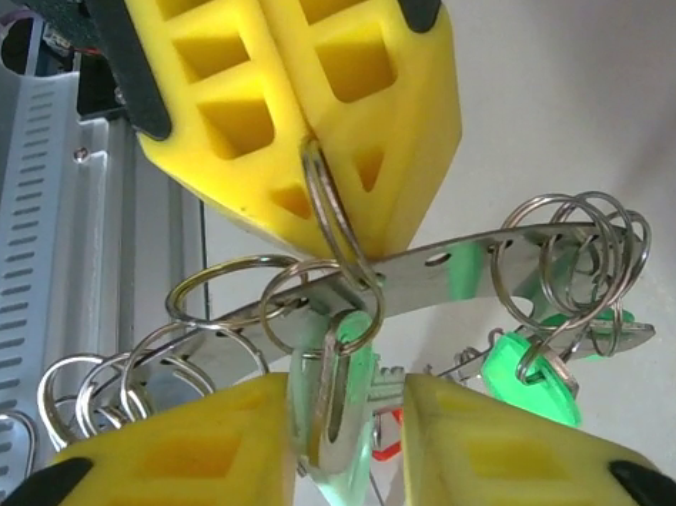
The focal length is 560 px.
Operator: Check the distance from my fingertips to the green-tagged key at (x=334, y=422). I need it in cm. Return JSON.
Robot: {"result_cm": 0.5}
